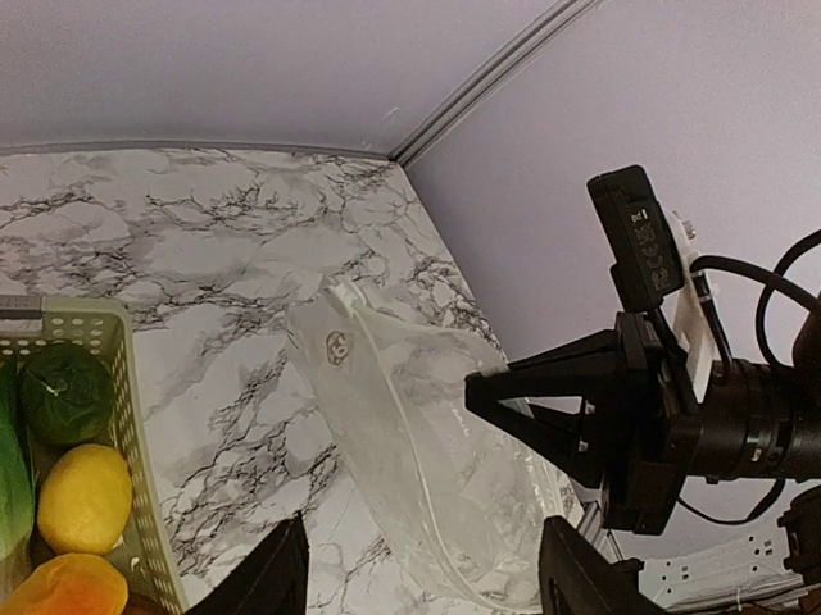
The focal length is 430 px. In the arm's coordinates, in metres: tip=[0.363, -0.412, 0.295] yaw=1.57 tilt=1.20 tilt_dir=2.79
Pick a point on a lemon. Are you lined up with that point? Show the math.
Lemon: at (86, 492)
Going straight down, the gripper lands at: (179, 551)
Gap right in the picture: about -0.079 m
Gap up in the picture: about 0.019 m
Picture right, in the arm's axes = (cos(yaw), sin(yaw)) = (cos(1.57), sin(1.57)) = (0.001, 1.000)
Picture up, in the arm's axes = (-sin(yaw), cos(yaw)) = (-1.000, 0.001)
Move = gap right * picture right + gap up * picture up = -0.079 * (0.001, 1.000) + 0.019 * (-1.000, 0.001) = (-0.019, -0.079) m
New position = tip + move = (0.363, -0.412) + (-0.019, -0.079) = (0.344, -0.491) m
Length of the move = sqrt((-0.019)^2 + (-0.079)^2) = 0.081 m
Lined up (within 0.02 m)? 0.081 >= 0.02, so no
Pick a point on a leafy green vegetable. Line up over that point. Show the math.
Leafy green vegetable: at (67, 387)
Going straight down, the gripper lands at: (179, 551)
Gap right in the picture: about -0.112 m
Gap up in the picture: about 0.082 m
Picture right, in the arm's axes = (cos(yaw), sin(yaw)) = (cos(1.57), sin(1.57)) = (0.001, 1.000)
Picture up, in the arm's axes = (-sin(yaw), cos(yaw)) = (-1.000, 0.001)
Move = gap right * picture right + gap up * picture up = -0.112 * (0.001, 1.000) + 0.082 * (-1.000, 0.001) = (-0.082, -0.112) m
New position = tip + move = (0.363, -0.412) + (-0.082, -0.112) = (0.281, -0.524) m
Length of the move = sqrt((-0.082)^2 + (-0.112)^2) = 0.139 m
Lined up before moving (within 0.02 m)? 0.139 >= 0.02, so no
